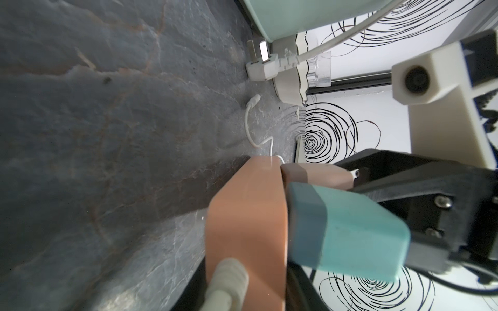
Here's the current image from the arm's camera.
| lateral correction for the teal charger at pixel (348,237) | Right |
